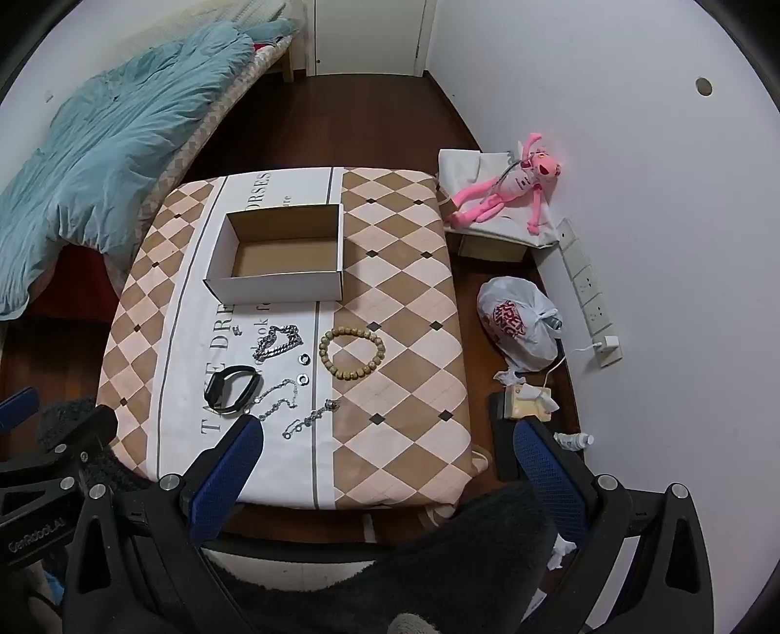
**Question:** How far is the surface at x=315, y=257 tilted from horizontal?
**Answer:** 1 deg.

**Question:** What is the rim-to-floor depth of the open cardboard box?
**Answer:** 67 mm.

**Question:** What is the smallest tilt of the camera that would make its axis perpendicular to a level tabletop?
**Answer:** 27 deg.

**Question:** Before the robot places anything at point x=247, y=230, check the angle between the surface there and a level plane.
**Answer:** 87 deg.

